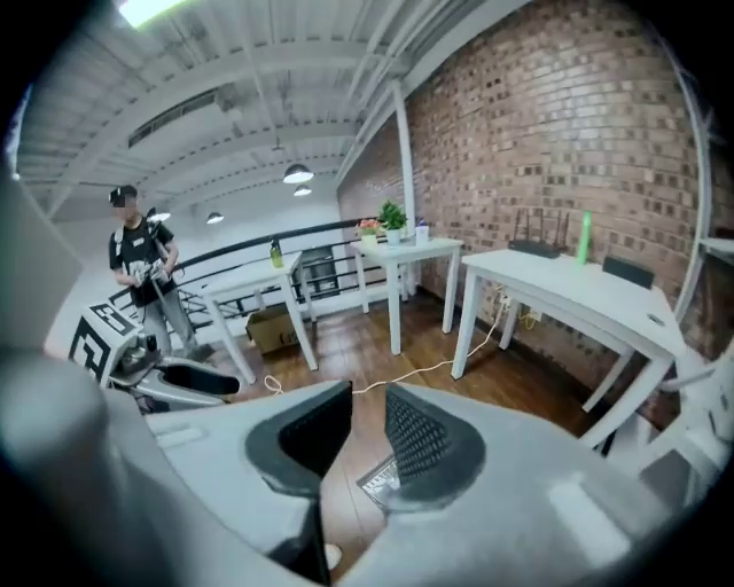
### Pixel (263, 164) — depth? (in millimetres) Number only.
3450

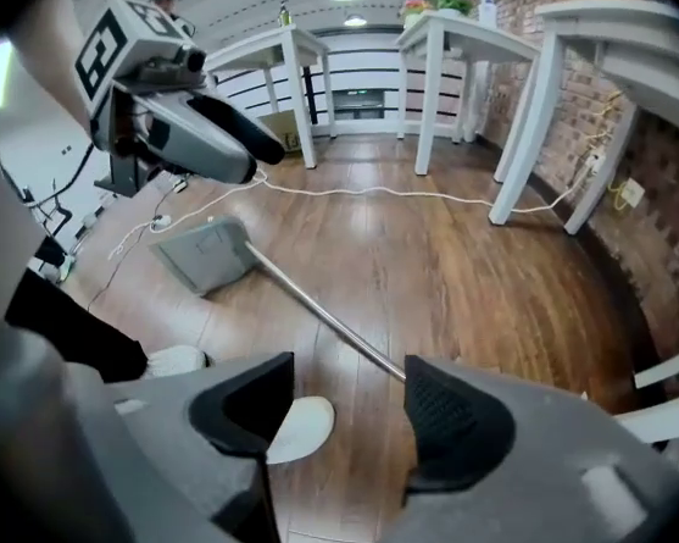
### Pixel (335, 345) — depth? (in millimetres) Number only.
403

